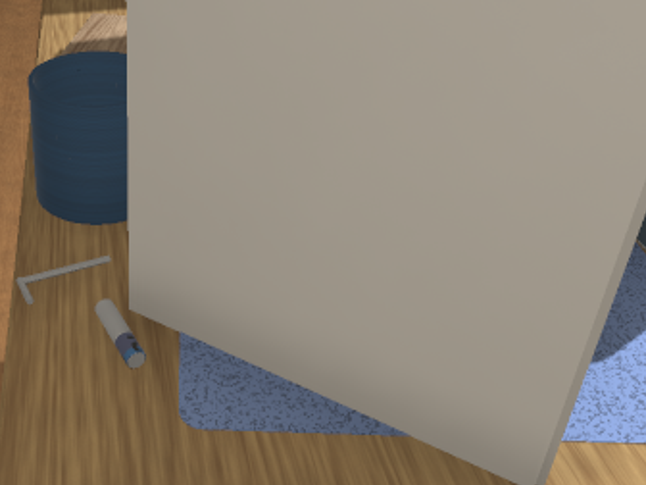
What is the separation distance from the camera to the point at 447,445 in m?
0.394

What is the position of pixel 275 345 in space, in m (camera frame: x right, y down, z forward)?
(-0.024, 0.049, 0.408)

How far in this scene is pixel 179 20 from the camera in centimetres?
33.7

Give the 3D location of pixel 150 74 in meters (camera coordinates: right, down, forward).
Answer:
(-0.076, -0.074, 0.357)

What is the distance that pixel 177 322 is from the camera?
0.430 metres

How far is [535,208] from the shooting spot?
1.045 feet

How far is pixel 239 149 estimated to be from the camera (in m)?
0.358

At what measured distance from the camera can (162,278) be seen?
1.373 ft

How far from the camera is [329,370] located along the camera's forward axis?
0.401m

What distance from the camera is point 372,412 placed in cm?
40.3

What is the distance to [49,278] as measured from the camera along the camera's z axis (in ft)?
1.486
